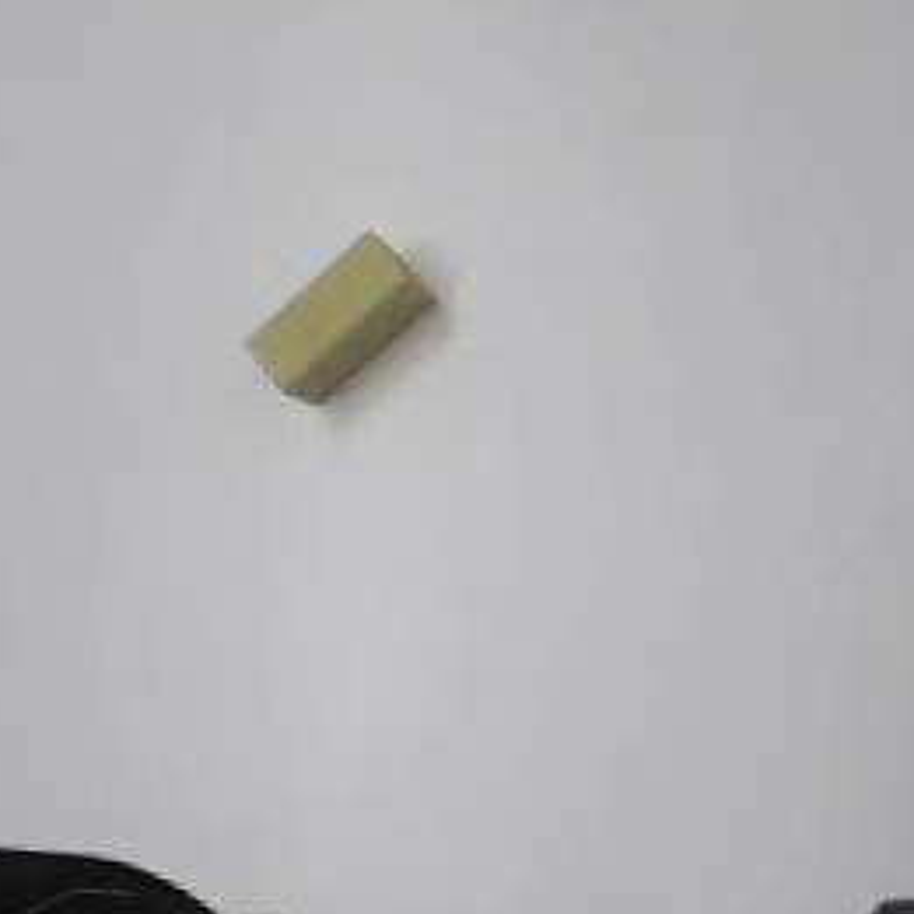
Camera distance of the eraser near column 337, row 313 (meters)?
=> About 0.303 m
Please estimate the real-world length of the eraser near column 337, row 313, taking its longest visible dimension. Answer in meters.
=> About 0.031 m
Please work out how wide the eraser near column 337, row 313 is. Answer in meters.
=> About 0.018 m
